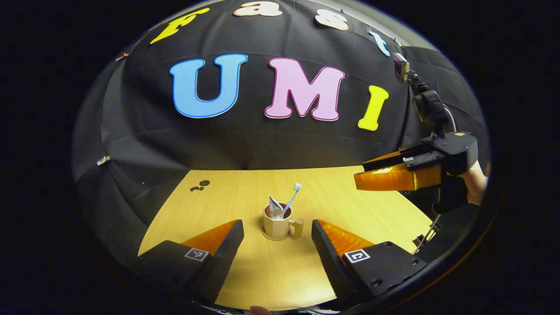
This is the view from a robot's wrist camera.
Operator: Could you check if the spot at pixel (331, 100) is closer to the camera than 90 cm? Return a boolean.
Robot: True
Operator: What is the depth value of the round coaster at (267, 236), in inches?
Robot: 12.9 in.
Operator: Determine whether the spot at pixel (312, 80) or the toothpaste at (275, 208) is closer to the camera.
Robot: The toothpaste at (275, 208).
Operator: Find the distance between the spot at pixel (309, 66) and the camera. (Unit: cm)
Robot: 43.4 cm.
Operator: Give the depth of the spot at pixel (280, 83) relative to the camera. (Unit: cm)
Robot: 45.8 cm.
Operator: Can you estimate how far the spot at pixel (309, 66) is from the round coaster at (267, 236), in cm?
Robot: 69.0 cm.
